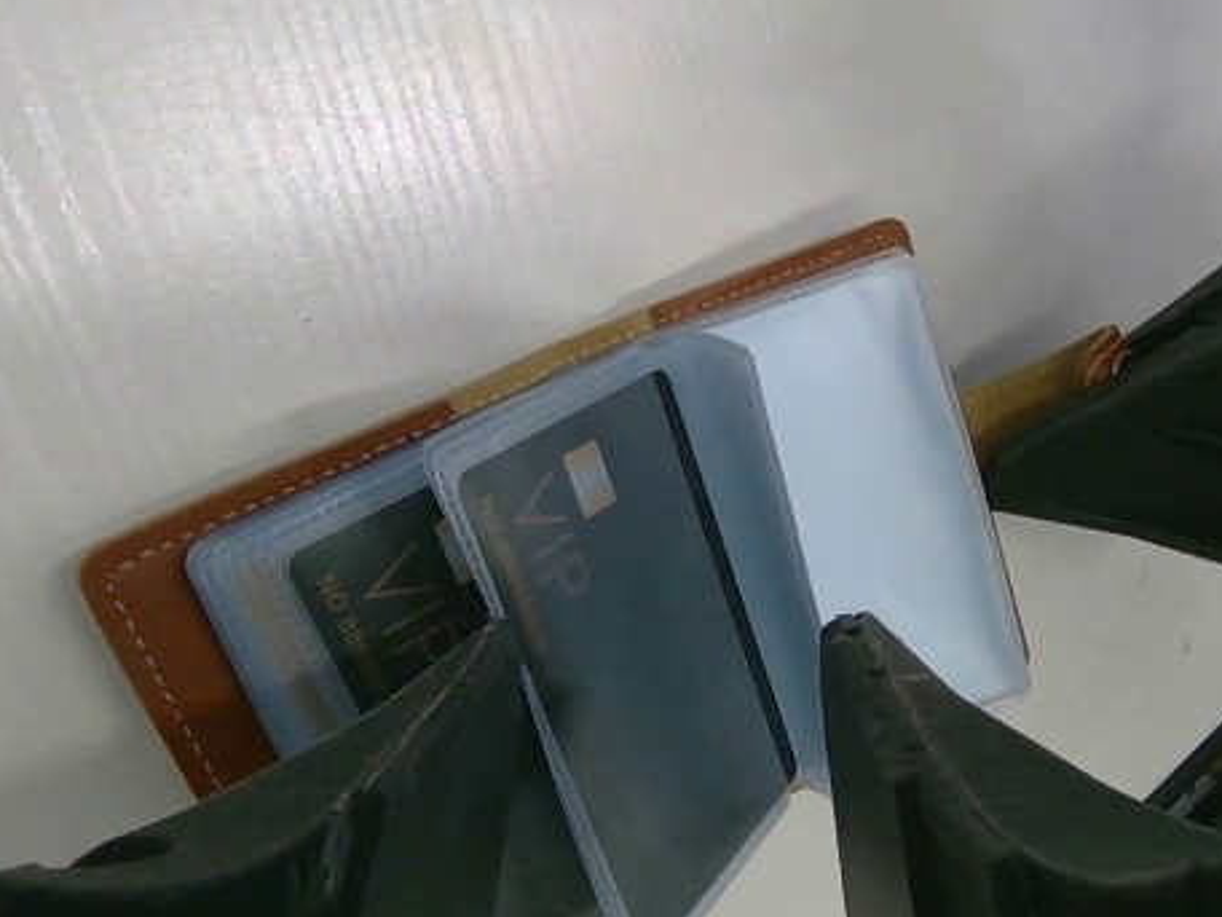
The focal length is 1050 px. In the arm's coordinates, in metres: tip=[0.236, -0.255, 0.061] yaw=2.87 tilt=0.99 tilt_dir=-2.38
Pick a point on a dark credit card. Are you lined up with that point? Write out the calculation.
Dark credit card: pixel (596, 526)
Going straight down, the gripper lands at: (618, 621)
Offset right in the image ~ -0.003 m
Offset up in the image ~ 0.015 m
Image right, in the arm's axes = (cos(yaw), sin(yaw)) = (cos(2.87), sin(2.87)) = (-0.963, 0.268)
Image up, in the arm's axes = (-sin(yaw), cos(yaw)) = (-0.268, -0.963)
Move = offset right * image right + offset up * image up = -0.003 * (-0.963, 0.268) + 0.015 * (-0.268, -0.963) = (-0.001, -0.015) m
Target = tip + move = (0.236, -0.255) + (-0.001, -0.015) = (0.235, -0.270) m
Length of the move = sqrt((-0.001)**2 + (-0.015)**2) = 0.015 m
Lined up (within 0.02 m)? 0.015 < 0.02, so yes
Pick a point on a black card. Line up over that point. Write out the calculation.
Black card: pixel (387, 601)
Going straight down, the gripper lands at: (618, 621)
Offset right in the image ~ -0.033 m
Offset up in the image ~ 0.005 m
Image right, in the arm's axes = (cos(yaw), sin(yaw)) = (cos(2.87), sin(2.87)) = (-0.963, 0.268)
Image up, in the arm's axes = (-sin(yaw), cos(yaw)) = (-0.268, -0.963)
Move = offset right * image right + offset up * image up = -0.033 * (-0.963, 0.268) + 0.005 * (-0.268, -0.963) = (0.030, -0.014) m
Target = tip + move = (0.236, -0.255) + (0.030, -0.014) = (0.266, -0.269) m
Length of the move = sqrt(0.030**2 + (-0.014)**2) = 0.033 m
Lined up already (within 0.02 m)? 0.033 >= 0.02, so no
